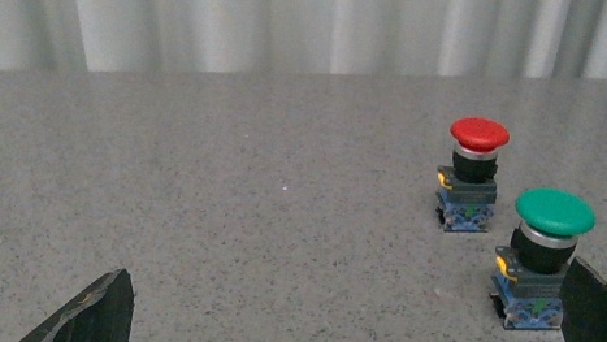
Would turning the camera right reduce the error in centring the red-capped button at [477, 133]?
Yes
If you had to point to where the red-capped button at [477, 133] isn't, would you point right or left of centre?
Left
If you convert top-origin pixel y to y-up coordinates using y' = height - y, which has the larger y', the red-capped button at [477, 133] or the green button at [553, 211]?
The red-capped button
